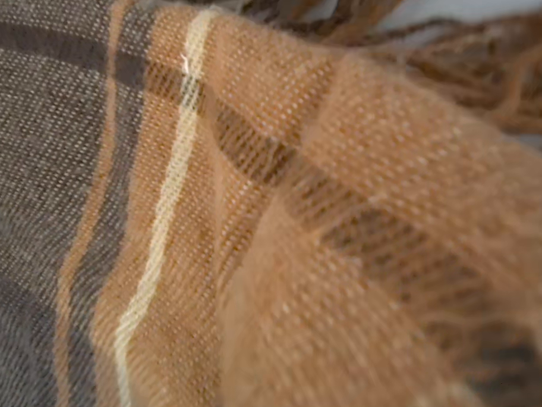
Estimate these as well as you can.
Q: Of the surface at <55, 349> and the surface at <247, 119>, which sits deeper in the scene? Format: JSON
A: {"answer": "surface at <55, 349>"}
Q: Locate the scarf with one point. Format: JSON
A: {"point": [214, 197]}
